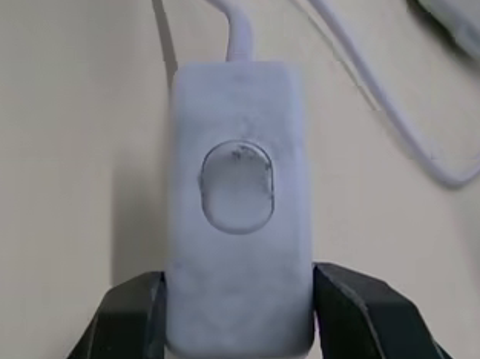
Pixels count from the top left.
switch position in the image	(x=235, y=226)
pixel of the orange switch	no orange switch visible
